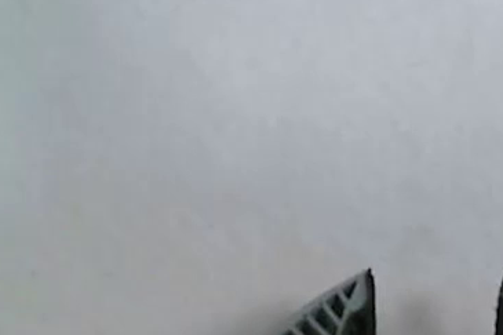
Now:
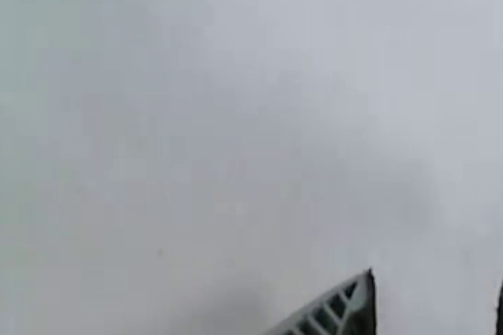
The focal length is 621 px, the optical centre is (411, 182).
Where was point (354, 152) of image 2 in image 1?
[219, 142]
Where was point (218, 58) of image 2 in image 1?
[61, 76]
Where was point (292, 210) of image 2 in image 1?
[166, 214]
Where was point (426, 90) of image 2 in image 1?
[282, 62]
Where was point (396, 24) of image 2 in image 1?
[237, 1]
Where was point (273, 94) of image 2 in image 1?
[124, 100]
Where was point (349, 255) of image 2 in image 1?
[233, 249]
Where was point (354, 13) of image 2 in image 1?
out of view
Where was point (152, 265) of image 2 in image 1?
[34, 299]
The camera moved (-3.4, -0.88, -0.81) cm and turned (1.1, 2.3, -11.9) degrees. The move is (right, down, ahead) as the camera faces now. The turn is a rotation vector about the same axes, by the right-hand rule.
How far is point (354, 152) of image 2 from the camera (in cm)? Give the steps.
Match in image 1: (219, 142)
Lens distortion: small
Corrected for the turn = (219, 142) rotated by (-1.1, -2.3, 11.9) degrees = (203, 112)
Shift in x = 203 - 354 = -151 px
Pixels from centre = 203 - 411 = -208 px
Depth = (focal length × move right - pixels from centre × move ahead) / shift = (621 × (-3.4) - (-208) × (-0.81)) / (-151) = (-2111.4 - 168.48) / (-151) = -2279.88 / (-151) = 15.1 cm
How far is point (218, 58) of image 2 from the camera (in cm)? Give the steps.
Match in image 1: (61, 76)
Lens distortion: small
Corrected for the turn = (61, 76) rotated by (-1.1, -2.3, 11.9) degrees = (58, 12)
Shift in x = 58 - 218 = -160 px
Pixels from centre = 58 - 411 = -353 px
Depth = (focal length × move right - pixels from centre × move ahead) / shift = (621 × (-3.4) - (-353) × (-0.81)) / (-160) = (-2111.4 - 285.93) / (-160) = -2397.33 / (-160) = 15.0 cm
